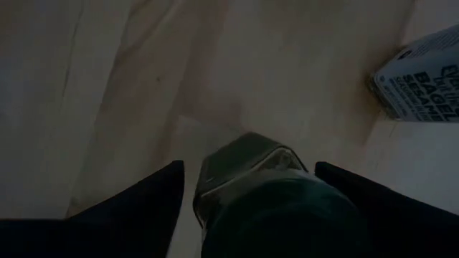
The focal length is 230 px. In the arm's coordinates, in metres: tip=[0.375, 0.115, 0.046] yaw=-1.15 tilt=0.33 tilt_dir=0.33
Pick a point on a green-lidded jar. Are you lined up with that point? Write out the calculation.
Green-lidded jar: at (271, 213)
Where the gripper would land: (254, 170)
Gap right in the picture ≈ -0.001 m
Gap up in the picture ≈ -0.002 m
Picture right, in the arm's axes = (cos(yaw), sin(yaw)) = (cos(-1.15), sin(-1.15)) = (0.408, -0.913)
Picture up, in the arm's axes = (-sin(yaw), cos(yaw)) = (0.913, 0.408)
Move = gap right × picture right + gap up × picture up = -0.001 × (0.408, -0.913) + (-0.002) × (0.913, 0.408) = (-0.002, 0.000) m
Target = tip + move = (0.375, 0.115) + (-0.002, 0.000) = (0.373, 0.115) m
Distance to move = √((-0.002)² + 0.000²) = 0.002 m
Lined up (within 0.02 m)? 0.002 < 0.02, so yes
